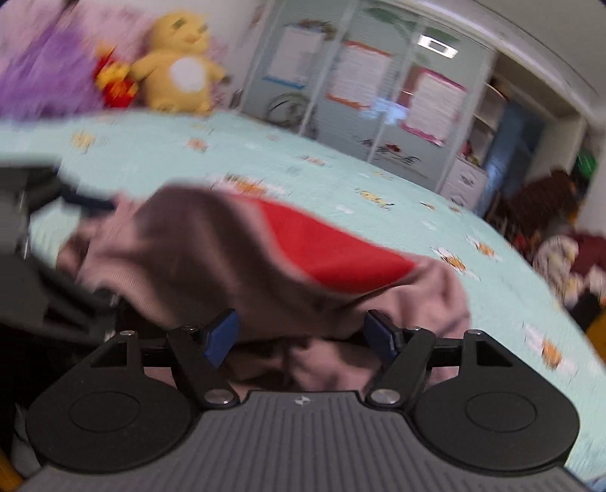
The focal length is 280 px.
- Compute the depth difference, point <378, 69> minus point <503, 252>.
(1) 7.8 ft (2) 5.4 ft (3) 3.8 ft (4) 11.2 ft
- 3
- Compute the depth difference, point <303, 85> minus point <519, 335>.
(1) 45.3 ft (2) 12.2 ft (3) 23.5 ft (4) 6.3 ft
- 4
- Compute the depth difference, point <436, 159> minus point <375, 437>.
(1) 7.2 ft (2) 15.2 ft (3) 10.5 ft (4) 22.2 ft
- 1
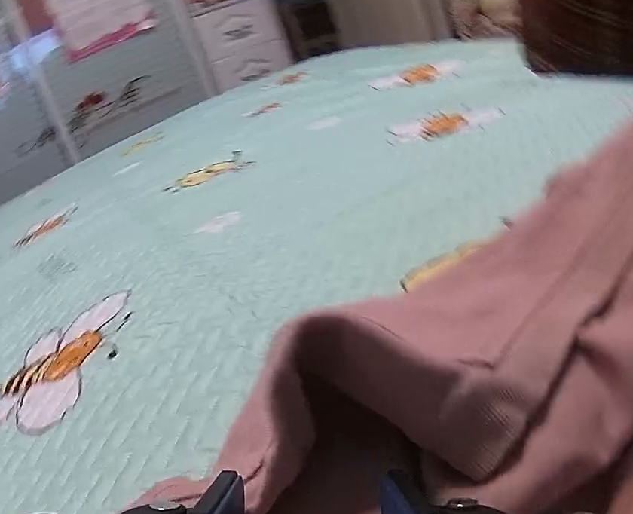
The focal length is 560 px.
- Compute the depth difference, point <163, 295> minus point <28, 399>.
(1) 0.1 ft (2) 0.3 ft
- 2
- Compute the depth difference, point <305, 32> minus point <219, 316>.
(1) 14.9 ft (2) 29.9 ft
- 1
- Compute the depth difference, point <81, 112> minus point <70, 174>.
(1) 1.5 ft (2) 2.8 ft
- 2
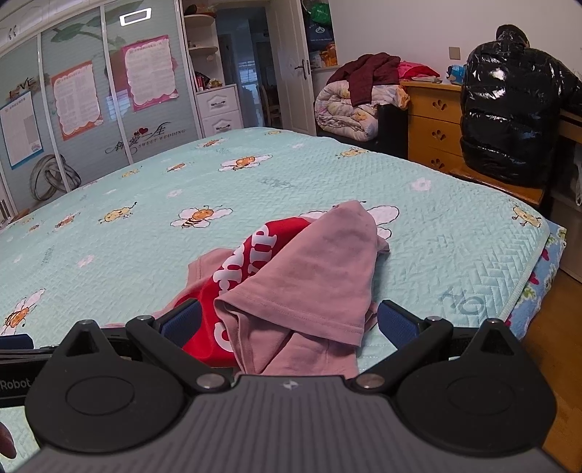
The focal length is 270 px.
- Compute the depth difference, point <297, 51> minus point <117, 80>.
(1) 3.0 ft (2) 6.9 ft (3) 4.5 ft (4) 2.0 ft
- 4
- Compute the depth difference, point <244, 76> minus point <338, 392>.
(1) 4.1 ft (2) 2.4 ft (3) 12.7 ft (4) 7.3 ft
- 3
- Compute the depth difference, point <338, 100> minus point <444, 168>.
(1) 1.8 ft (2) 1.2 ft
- 2
